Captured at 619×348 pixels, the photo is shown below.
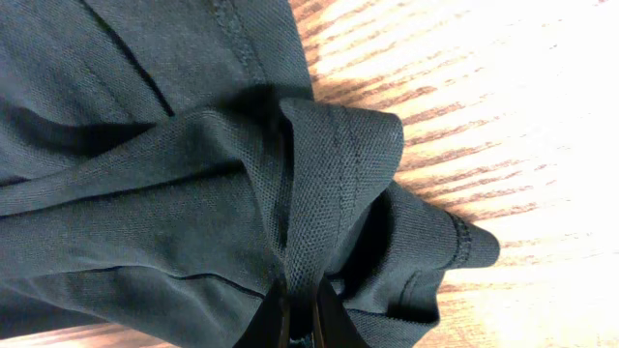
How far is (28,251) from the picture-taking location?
127 millimetres

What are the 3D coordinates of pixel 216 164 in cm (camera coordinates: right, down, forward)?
(-3.2, -0.3, 11.2)

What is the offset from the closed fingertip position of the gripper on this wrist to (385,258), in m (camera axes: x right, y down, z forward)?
(0.028, -0.005, 0.014)

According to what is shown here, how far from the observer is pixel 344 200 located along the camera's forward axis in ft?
0.272

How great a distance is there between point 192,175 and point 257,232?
0.032 m

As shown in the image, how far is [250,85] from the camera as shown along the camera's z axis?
3.97 inches

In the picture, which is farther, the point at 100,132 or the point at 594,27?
the point at 100,132

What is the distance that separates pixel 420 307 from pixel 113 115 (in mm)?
143

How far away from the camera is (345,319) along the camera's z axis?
0.065 meters

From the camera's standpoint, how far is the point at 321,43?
0.098m

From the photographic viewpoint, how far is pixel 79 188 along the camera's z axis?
0.116 m

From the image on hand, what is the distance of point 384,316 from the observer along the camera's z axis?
13.0 centimetres

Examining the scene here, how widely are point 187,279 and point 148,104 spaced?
3.06 inches

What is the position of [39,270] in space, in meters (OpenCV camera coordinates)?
(-0.115, 0.042, 0.134)

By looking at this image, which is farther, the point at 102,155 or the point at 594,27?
the point at 102,155

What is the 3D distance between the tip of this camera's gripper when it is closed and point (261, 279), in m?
0.041

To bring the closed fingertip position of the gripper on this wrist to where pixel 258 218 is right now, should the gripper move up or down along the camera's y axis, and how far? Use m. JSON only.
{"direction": "up", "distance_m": 0.018}

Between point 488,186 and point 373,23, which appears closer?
point 373,23

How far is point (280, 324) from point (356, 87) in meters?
0.074

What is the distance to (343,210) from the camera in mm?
84

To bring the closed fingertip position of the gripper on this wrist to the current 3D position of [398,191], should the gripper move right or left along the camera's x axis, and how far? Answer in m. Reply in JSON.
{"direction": "right", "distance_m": 0.032}

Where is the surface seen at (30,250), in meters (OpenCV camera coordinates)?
(-0.112, 0.032, 0.127)

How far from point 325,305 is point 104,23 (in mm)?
102

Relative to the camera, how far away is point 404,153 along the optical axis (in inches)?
4.44

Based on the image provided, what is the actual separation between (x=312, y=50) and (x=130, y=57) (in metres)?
0.059
